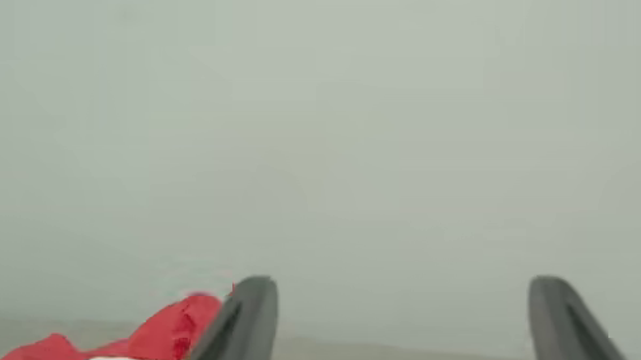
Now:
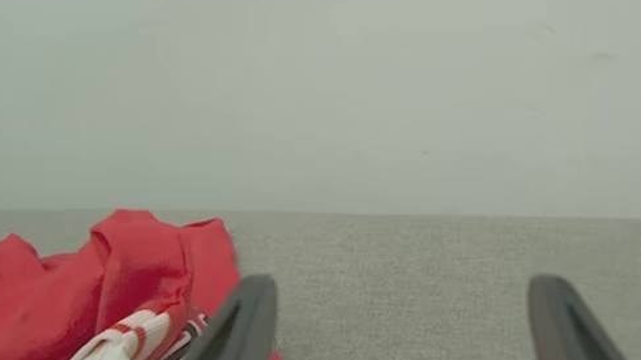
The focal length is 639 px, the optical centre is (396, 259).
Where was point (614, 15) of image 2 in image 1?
out of view
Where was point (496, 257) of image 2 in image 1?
out of view
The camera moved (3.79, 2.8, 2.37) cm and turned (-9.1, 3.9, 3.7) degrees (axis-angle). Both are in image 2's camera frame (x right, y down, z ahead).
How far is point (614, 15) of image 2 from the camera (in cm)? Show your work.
In image 1: out of view, so can't triangulate
Depth by eye: about 56.4 cm
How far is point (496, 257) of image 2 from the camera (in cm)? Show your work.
In image 1: out of view, so can't triangulate
Depth by eye: about 39.8 cm
